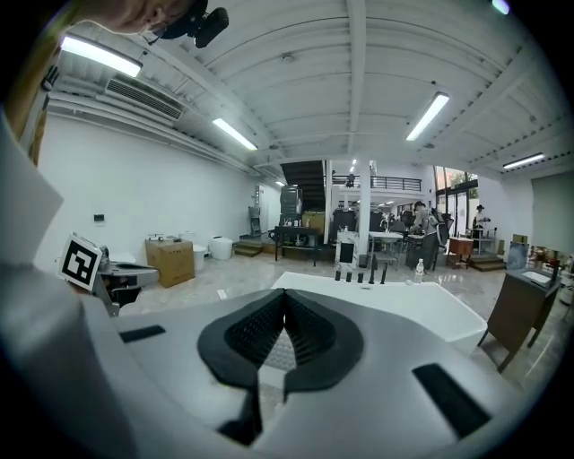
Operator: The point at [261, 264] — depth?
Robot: Approximately 299 centimeters.
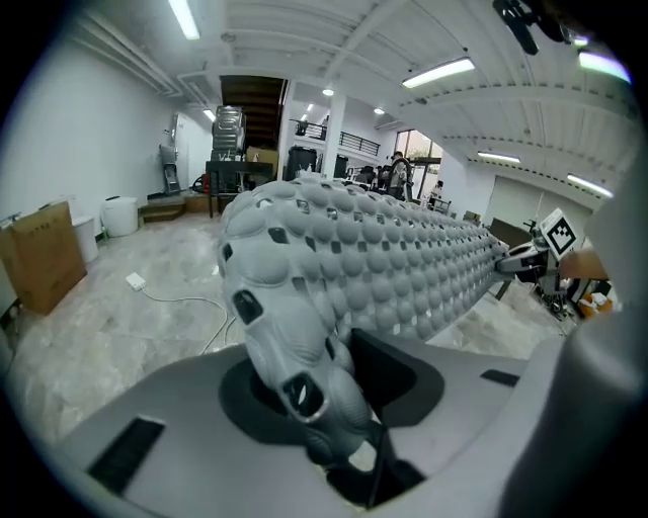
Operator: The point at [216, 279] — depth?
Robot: Approximately 85 centimeters.
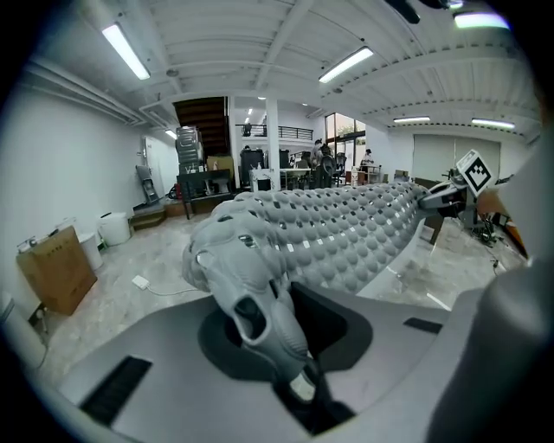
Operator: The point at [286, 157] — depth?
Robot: Approximately 323 centimeters.
